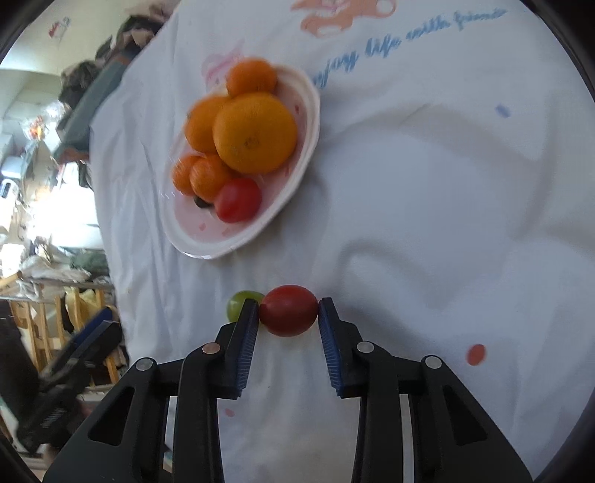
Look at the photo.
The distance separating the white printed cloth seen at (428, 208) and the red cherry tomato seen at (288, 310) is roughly 9.0cm.
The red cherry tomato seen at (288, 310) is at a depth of 11.0cm.
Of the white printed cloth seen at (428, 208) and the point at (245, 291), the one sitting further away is the point at (245, 291).
